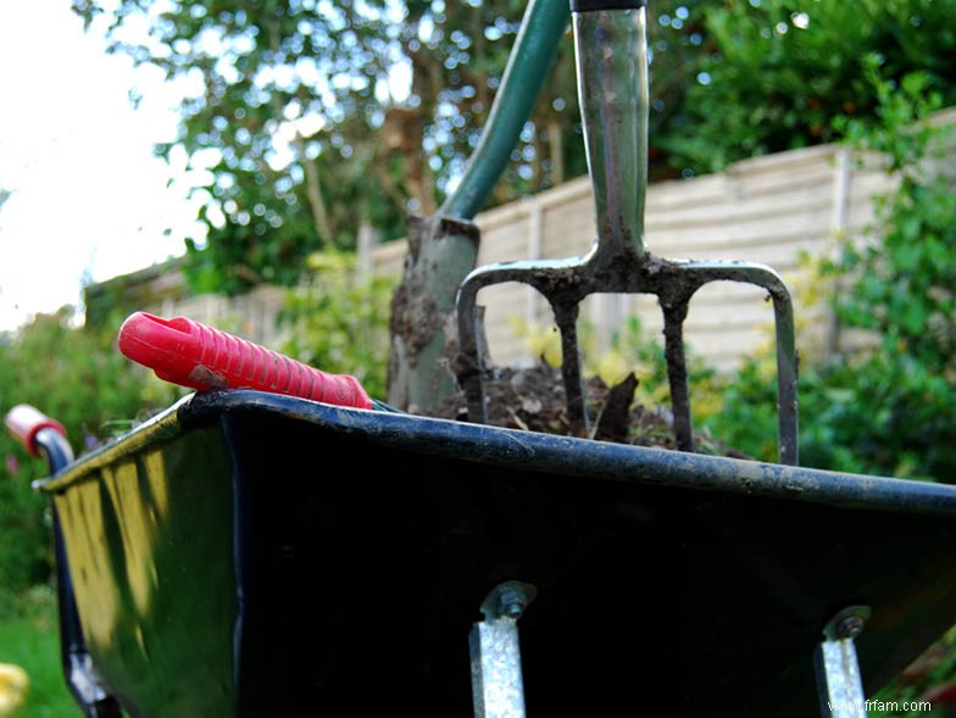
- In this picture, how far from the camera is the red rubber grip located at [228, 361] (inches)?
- 29.9 inches
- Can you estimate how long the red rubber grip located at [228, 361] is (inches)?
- 4.7 inches
